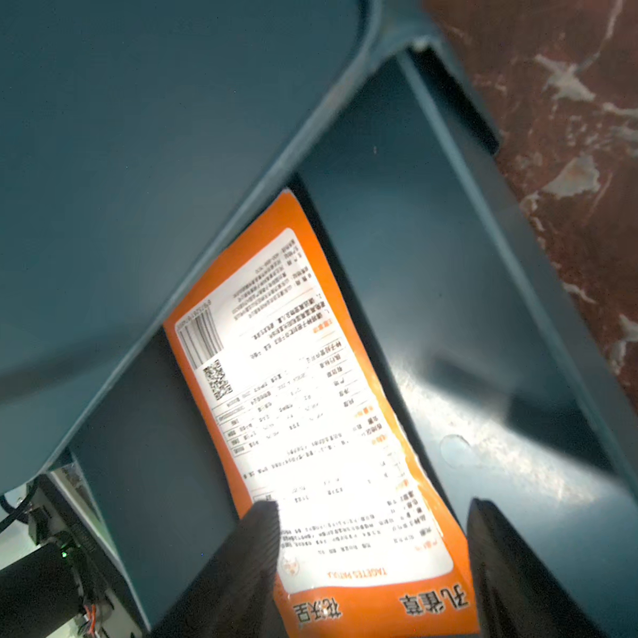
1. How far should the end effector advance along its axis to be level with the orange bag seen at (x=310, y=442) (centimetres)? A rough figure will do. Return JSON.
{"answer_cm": 5}
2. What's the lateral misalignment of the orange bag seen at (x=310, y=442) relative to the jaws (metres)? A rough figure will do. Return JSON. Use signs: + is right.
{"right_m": -0.03}
